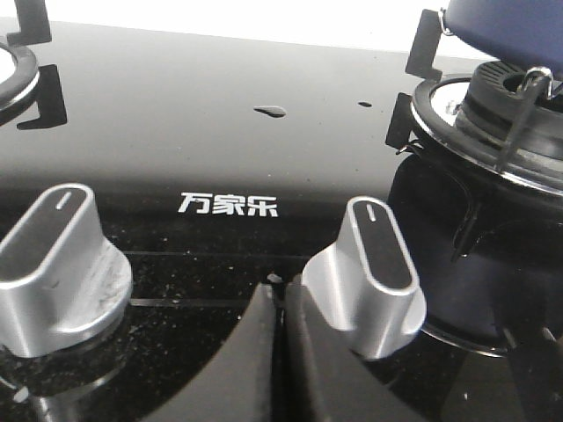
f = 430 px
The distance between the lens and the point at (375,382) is 0.063m.
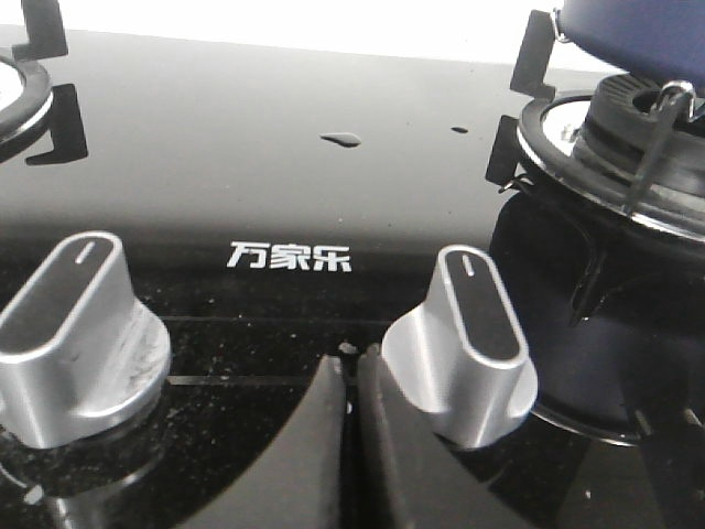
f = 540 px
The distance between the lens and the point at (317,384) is 0.091m.
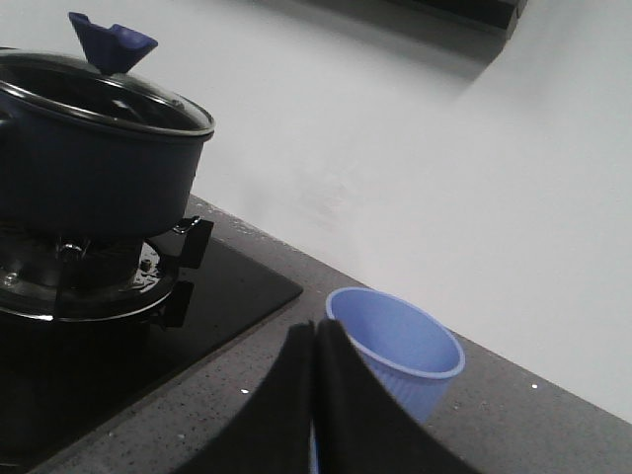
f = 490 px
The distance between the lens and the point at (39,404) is 0.271m.
